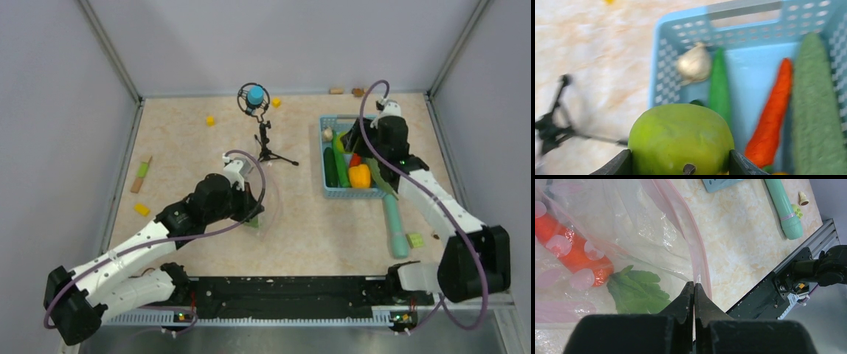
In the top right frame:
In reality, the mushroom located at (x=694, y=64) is forty-eight millimetres wide.
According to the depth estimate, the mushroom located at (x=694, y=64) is three hundred two millimetres from the camera.
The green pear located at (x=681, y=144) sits one hundred twenty-six millimetres from the camera.
